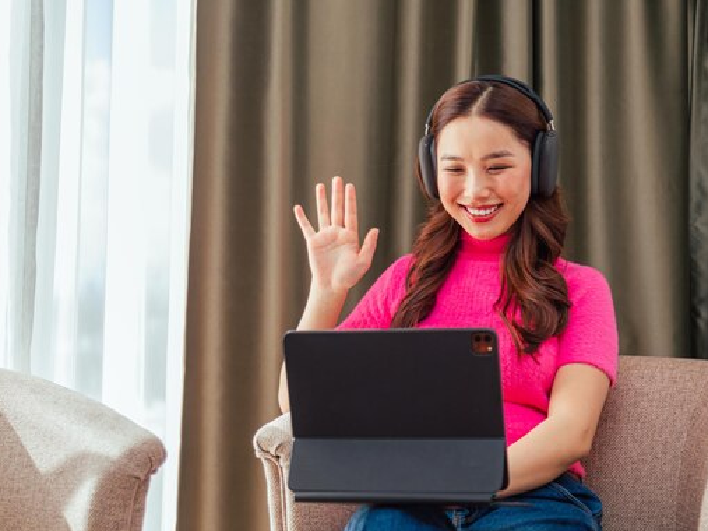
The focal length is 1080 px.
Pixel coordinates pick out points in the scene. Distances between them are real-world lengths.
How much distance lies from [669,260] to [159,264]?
3.96 feet

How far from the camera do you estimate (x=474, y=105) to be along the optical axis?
1.98 metres

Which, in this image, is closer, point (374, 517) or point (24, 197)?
point (374, 517)

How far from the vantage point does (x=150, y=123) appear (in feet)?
8.24

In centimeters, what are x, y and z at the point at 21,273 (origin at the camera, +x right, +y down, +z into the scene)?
(-72, 2, 233)

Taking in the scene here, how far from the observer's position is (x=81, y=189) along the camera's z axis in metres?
2.42

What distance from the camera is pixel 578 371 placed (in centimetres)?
185

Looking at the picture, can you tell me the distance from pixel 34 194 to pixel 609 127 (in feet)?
4.45

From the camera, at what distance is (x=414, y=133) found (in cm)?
261

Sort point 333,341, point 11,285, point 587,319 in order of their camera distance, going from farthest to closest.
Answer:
point 11,285 > point 587,319 > point 333,341

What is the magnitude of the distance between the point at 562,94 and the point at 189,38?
0.91 meters

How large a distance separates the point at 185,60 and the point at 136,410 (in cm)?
83

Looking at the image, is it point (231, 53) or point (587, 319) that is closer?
point (587, 319)

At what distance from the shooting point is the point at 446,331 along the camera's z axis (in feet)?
4.78

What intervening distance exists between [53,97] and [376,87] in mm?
752

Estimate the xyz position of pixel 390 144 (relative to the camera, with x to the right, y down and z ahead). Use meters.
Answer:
(0.09, -0.30, 2.65)

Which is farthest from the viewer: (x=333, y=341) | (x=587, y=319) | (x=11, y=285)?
(x=11, y=285)

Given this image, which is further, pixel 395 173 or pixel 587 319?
pixel 395 173

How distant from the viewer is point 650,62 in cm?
260

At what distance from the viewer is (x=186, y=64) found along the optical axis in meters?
2.54

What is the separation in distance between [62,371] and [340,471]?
110 centimetres

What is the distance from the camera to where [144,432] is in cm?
179

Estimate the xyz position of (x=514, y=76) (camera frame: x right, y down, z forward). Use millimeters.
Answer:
(383, -452, 2574)
